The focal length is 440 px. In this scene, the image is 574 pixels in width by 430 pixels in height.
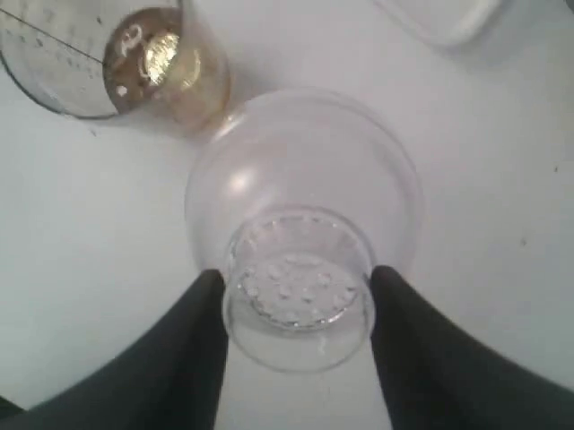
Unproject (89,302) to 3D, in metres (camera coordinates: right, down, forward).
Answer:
(-0.155, 0.085, 0.352)

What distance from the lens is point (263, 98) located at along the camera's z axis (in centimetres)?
32.8

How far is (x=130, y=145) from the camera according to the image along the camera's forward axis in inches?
13.63

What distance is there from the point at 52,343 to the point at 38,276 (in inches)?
2.15

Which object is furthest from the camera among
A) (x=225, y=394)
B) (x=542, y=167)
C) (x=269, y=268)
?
(x=542, y=167)

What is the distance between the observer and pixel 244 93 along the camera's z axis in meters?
0.340

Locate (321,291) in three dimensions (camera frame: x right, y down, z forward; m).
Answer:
(0.008, 0.022, 0.102)

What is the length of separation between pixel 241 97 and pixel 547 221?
24.6cm

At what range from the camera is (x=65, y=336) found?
0.354 meters

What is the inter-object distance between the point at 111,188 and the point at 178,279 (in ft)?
0.289

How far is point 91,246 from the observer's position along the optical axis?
1.151ft

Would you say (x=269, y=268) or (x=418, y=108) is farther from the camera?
(x=418, y=108)

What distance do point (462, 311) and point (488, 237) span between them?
0.192 ft

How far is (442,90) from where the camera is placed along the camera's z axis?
1.087ft

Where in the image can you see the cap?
[305,170]

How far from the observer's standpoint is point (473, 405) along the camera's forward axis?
0.202ft

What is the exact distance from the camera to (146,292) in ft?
1.145

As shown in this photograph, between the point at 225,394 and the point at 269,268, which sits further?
the point at 269,268
